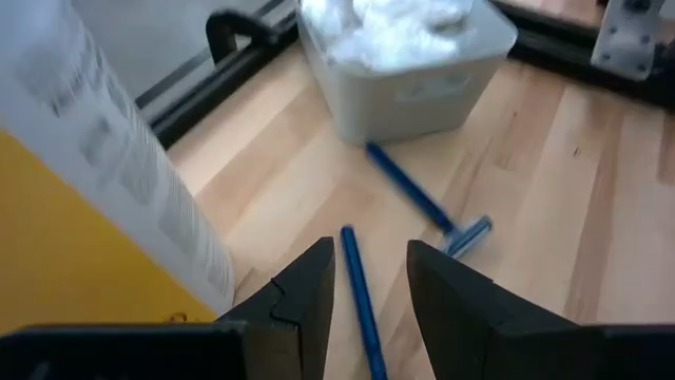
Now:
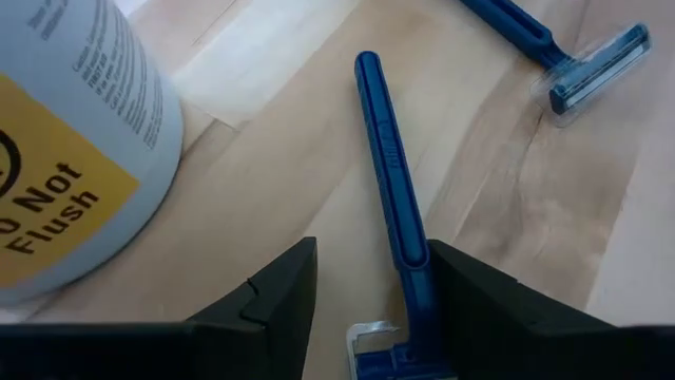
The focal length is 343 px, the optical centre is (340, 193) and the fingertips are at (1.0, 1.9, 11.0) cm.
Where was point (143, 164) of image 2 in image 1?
[219, 303]
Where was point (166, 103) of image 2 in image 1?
[225, 261]
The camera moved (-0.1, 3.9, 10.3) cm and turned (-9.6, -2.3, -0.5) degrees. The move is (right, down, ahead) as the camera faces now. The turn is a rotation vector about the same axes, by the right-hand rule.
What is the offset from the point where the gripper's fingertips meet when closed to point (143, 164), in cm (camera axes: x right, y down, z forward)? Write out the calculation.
Match in image 1: (219, 303)
Lens distortion: small
Corrected for the turn = (219, 303) rotated by (9.6, 2.3, 0.5) degrees = (238, 240)
Parallax in x = 238 − 143 = 95 px
Pixels from centre = 238 − 340 = -102 px
Depth = (focal length × move right − pixels from centre × move ahead) ÷ parallax = (343 × (-0.1) − (-102) × 10.3) ÷ 95 = (-34.3 − (-1050.6)) ÷ 95 = 1016.3 ÷ 95 = 10.7 cm
Right of the camera = (x − centre x) × depth ÷ focal length = (143 − 340) × 10.7 ÷ 343 = -6.1 cm
Down from the camera = (y − centre y) × depth ÷ focal length = (164 − 193) × 10.7 ÷ 343 = -0.9 cm
From the fingertips = (right, down, depth) − fingertips = (-6.1, -0.9, 10.7) − (1.0, 1.9, 11.0) = (-7.1, -2.8, -0.3) cm
Between the fingers? no
